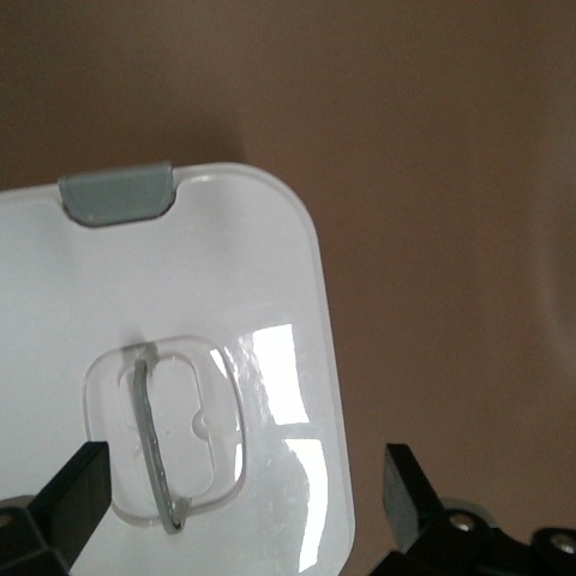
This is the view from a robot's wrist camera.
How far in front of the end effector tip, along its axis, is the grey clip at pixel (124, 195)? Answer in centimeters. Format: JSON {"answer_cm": 11.4}
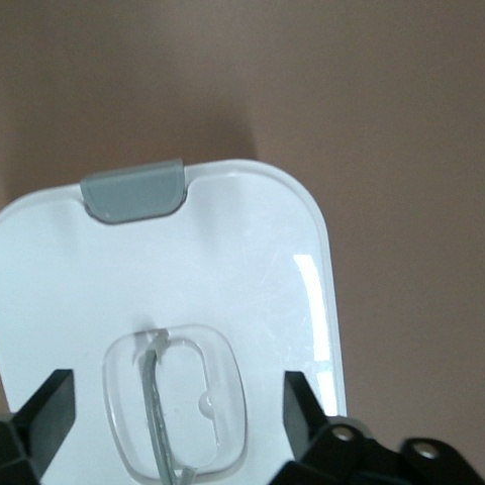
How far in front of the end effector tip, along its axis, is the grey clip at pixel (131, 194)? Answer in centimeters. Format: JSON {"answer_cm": 8.2}
